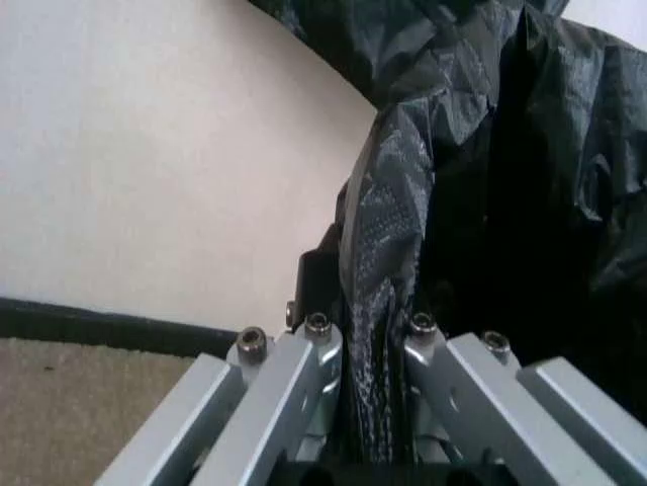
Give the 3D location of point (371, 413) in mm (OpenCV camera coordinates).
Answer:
(13, 33, 88)

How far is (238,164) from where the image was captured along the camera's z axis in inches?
15.00

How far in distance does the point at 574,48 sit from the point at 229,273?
1.356ft

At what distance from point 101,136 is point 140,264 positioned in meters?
0.14

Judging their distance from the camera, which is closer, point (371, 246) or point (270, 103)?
point (371, 246)

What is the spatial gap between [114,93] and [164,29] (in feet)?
0.22

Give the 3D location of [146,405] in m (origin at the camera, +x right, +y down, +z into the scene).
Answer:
(-0.251, 0.165, 0.460)

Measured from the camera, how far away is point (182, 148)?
1.155ft

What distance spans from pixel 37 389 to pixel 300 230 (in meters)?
0.36

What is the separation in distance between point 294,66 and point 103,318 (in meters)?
0.36

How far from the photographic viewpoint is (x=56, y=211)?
349mm

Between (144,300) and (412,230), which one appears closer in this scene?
(412,230)

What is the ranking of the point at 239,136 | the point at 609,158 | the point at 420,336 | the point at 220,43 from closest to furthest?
the point at 420,336 < the point at 609,158 < the point at 220,43 < the point at 239,136

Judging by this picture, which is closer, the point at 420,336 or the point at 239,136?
the point at 420,336

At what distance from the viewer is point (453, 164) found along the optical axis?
0.14 metres

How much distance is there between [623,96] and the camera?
14.9 cm

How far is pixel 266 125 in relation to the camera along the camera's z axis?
36.5 centimetres

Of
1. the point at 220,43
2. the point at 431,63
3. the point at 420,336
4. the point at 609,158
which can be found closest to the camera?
the point at 420,336

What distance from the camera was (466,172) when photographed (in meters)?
0.14

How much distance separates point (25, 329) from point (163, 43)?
33.7 cm

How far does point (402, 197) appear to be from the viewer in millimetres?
103

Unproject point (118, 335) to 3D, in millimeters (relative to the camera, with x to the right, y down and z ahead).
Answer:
(-292, 92, 463)

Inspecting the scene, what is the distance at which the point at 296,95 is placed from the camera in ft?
1.17
